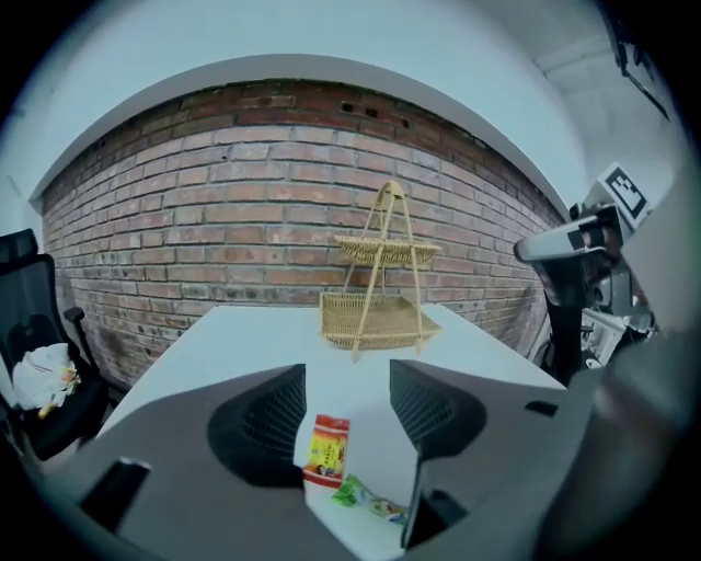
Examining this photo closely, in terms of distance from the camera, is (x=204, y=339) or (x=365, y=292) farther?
(x=365, y=292)

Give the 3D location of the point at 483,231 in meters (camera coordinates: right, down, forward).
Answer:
(0.572, -0.214, 0.577)

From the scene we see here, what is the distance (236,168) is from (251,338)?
0.450 meters

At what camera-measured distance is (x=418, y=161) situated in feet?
1.472

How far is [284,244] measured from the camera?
1.442 ft

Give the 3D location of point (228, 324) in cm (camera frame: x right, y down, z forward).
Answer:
(-30.2, 10.8, 35.3)

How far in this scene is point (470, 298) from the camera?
2.147 feet

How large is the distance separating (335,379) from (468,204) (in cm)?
72.5

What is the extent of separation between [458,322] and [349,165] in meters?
0.578

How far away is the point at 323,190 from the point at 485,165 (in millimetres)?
696

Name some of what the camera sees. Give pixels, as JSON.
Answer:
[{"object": "red-yellow packet", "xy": [326, 448]}]

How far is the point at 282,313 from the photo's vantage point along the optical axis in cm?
44.3

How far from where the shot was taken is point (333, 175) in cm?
41.6

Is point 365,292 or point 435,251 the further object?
point 365,292

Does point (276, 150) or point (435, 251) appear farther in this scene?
point (276, 150)

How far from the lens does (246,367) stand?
9.48 inches

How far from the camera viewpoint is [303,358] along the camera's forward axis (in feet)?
0.941

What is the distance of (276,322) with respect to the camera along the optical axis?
1.297ft
